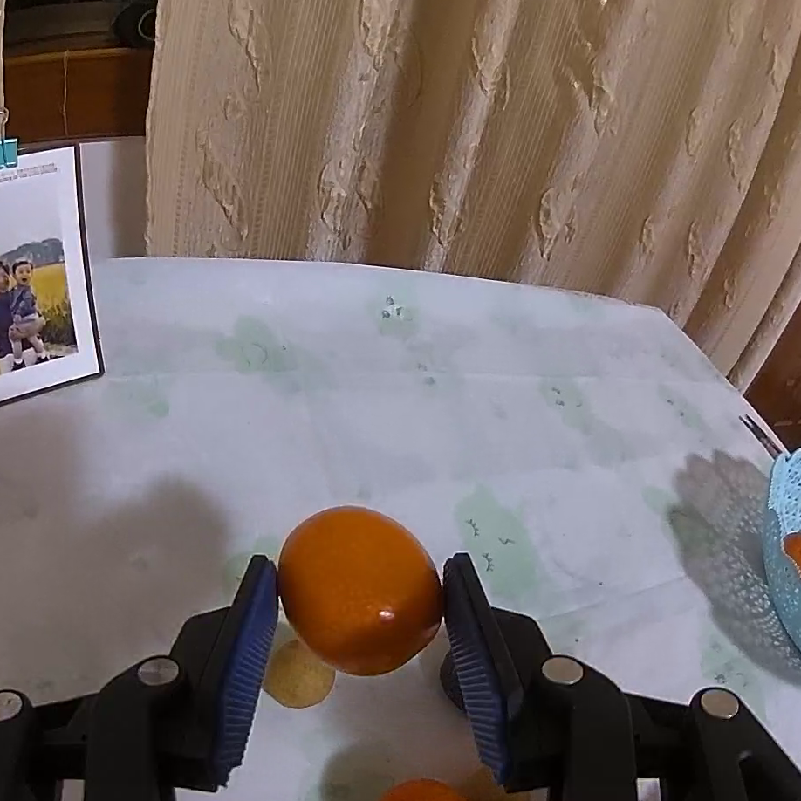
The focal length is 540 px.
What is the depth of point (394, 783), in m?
0.177
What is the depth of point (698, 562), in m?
0.290
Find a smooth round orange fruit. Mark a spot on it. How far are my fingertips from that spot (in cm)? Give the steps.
Where the fingertips would meet: at (359, 571), depth ≈ 13.1 cm
Smooth round orange fruit: at (358, 582), depth ≈ 11.1 cm
Forward = object depth - fingertip depth = 11.1 - 13.1 = -2.0 cm
Right of the fingertips ≈ 0.0 cm
Down from the fingertips ≈ -0.3 cm
Distance = √(forward² + right² + down²) = √((-2.0)² + 0.0² + (-0.3)²) = 2.0 cm
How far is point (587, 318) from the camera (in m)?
0.495
